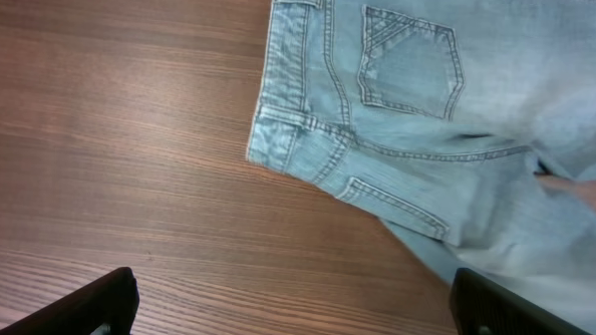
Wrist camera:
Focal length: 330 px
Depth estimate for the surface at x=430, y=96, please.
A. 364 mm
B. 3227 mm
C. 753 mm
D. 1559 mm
A

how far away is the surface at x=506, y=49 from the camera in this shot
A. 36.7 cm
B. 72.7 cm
A

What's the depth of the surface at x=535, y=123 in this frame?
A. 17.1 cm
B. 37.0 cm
B

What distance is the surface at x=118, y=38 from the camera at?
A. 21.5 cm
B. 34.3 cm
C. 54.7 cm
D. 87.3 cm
B

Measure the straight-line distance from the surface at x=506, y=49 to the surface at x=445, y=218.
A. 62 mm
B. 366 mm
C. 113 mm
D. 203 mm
D

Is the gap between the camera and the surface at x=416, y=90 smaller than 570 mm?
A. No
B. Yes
B

